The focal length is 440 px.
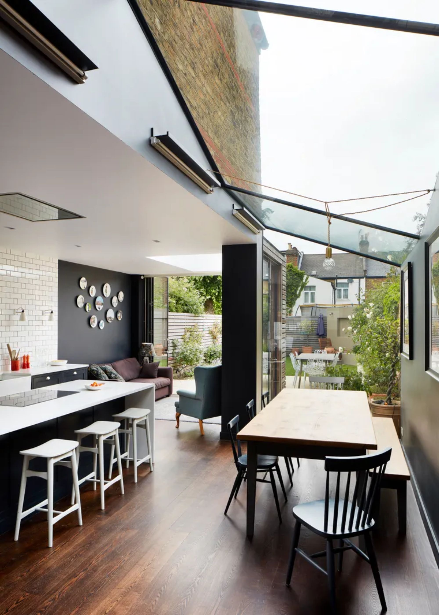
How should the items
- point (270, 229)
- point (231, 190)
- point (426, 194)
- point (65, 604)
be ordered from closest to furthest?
1. point (65, 604)
2. point (426, 194)
3. point (231, 190)
4. point (270, 229)

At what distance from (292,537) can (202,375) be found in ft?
10.1

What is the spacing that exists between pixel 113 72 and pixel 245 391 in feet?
14.2

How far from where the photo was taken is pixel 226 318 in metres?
6.03

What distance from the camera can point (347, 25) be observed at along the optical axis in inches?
94.9

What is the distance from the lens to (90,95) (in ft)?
7.11

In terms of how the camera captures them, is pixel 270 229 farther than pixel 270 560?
Yes

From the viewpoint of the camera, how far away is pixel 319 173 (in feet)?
12.9

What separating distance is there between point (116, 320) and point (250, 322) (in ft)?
13.0

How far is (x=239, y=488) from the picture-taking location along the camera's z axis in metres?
4.16

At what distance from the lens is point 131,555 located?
291 centimetres

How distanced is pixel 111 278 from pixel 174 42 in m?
6.19

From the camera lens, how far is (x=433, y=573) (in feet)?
8.97

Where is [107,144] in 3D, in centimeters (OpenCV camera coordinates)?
(-64, -94, 253)

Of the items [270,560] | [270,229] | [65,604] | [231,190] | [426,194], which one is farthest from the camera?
[270,229]

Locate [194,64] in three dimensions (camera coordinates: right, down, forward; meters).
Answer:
(-0.19, -1.80, 3.28)

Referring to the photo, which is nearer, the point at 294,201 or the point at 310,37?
the point at 310,37

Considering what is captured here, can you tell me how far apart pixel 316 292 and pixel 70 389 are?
11.6 feet

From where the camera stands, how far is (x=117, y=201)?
12.1 ft

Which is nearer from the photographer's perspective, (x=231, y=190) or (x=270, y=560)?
(x=270, y=560)

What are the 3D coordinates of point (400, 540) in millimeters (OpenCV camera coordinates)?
(1314, 1691, 3197)

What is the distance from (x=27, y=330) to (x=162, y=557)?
468 centimetres

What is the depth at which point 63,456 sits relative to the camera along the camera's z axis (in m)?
3.19
